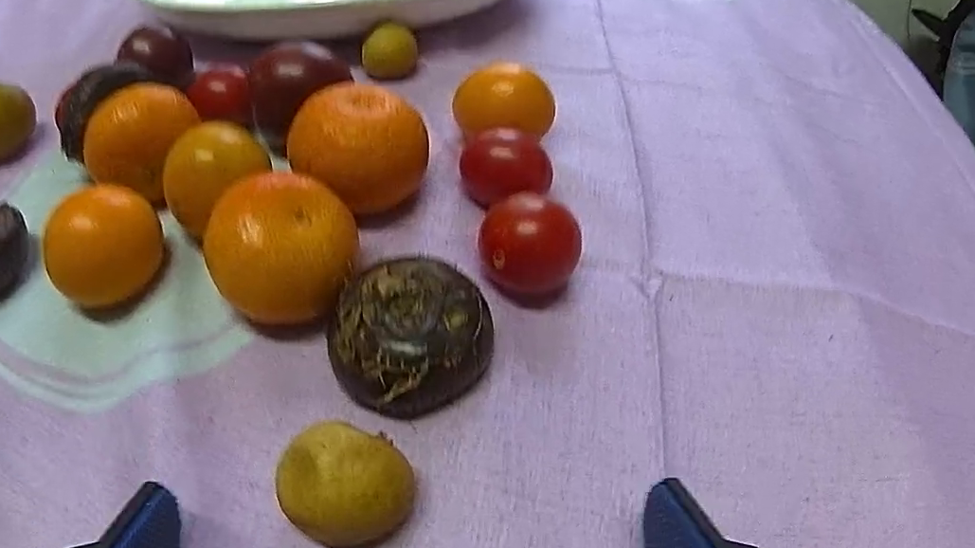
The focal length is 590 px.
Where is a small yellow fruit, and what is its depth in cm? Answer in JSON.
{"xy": [345, 484], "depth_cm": 11.2}
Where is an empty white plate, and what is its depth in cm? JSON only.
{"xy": [335, 24], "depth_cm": 23.6}
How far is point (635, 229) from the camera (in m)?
0.185
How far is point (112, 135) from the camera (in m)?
0.171
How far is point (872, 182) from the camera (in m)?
0.204
